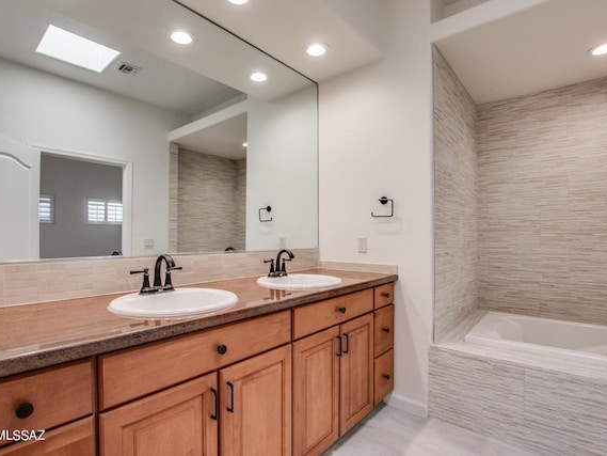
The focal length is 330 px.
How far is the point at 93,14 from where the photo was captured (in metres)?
1.43

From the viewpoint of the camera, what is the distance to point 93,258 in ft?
4.40

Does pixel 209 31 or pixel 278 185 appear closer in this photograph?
pixel 209 31

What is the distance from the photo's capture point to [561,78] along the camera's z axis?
8.32 ft

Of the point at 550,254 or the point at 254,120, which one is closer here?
the point at 254,120

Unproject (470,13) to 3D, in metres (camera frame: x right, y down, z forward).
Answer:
(0.97, -1.25, 1.92)

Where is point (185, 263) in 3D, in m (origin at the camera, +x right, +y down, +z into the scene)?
(-0.62, 0.18, 1.68)

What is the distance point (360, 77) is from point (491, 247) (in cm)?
190

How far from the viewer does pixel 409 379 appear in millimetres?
2111

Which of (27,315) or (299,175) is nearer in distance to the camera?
(27,315)

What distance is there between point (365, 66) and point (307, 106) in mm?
508

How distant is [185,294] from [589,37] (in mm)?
2730

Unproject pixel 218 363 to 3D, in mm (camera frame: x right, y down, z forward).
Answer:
(-287, 455, 1084)

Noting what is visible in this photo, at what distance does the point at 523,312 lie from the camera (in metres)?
2.83

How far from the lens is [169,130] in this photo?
1625 mm

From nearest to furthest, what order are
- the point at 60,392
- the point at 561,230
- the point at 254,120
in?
the point at 60,392 < the point at 254,120 < the point at 561,230

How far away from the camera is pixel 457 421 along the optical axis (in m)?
1.94

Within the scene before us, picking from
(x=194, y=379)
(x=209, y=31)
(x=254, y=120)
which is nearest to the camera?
(x=194, y=379)

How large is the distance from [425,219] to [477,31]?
3.73 feet

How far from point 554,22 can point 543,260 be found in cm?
175

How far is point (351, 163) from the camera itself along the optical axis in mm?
2395

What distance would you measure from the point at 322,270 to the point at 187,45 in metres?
1.68

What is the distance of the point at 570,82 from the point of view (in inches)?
103
